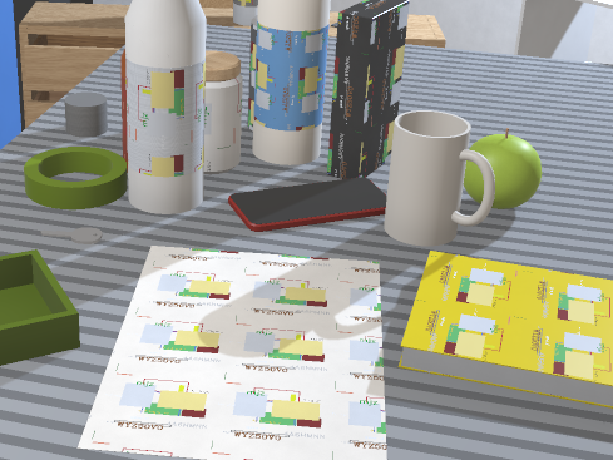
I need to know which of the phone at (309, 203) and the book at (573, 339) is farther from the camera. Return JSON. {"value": "phone"}
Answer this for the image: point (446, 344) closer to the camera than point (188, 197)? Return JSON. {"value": true}
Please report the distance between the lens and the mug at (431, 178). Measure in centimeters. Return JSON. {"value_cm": 98.3}
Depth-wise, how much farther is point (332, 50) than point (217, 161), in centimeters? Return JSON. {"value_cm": 41.9}
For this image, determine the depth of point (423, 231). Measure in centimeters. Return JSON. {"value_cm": 100.8}
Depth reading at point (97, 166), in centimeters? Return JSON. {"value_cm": 111.3}
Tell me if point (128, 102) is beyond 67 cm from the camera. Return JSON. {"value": true}
